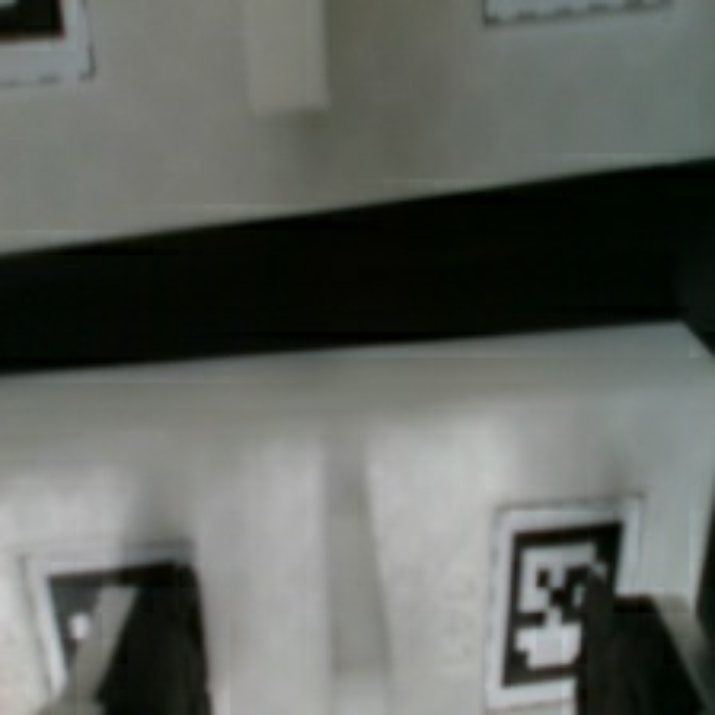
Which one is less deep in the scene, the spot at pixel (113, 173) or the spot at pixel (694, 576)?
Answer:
spot at pixel (113, 173)
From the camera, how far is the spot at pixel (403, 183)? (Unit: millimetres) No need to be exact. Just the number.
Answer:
68
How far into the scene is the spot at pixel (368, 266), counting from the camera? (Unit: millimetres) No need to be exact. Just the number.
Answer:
83
